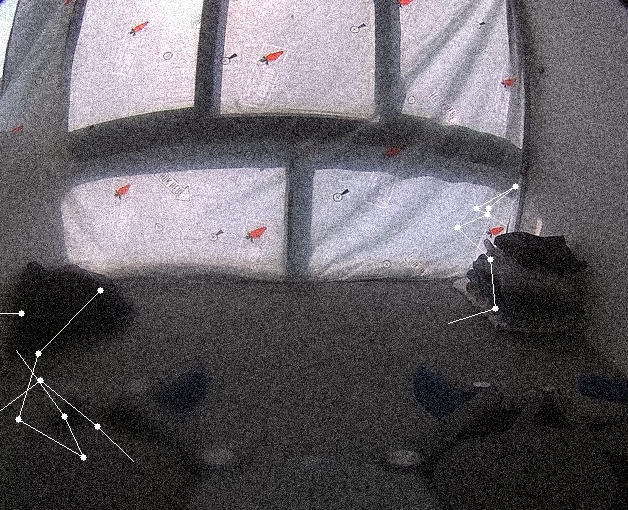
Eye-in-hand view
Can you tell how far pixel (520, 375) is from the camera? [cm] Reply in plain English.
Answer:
From the look of it, pixel (520, 375) is 52.6 cm from the camera.
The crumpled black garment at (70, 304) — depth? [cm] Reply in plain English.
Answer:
From the viewpoint of this photo, the crumpled black garment at (70, 304) is 58.2 cm away.
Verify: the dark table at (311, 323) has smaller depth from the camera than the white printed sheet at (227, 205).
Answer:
yes
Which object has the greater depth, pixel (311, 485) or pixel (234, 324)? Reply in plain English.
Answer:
Between pixel (311, 485) and pixel (234, 324), the one lying at greater depth is pixel (234, 324).
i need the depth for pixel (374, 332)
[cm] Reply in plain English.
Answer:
In camera coordinates, pixel (374, 332) has a depth of 70.6 cm.
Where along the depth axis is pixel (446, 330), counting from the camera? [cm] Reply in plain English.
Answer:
The depth at pixel (446, 330) is 71.0 cm.
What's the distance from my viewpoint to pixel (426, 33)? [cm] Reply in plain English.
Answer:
The estimated depth of pixel (426, 33) from the camera is 77.2 cm.
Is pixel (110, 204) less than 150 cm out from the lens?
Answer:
yes
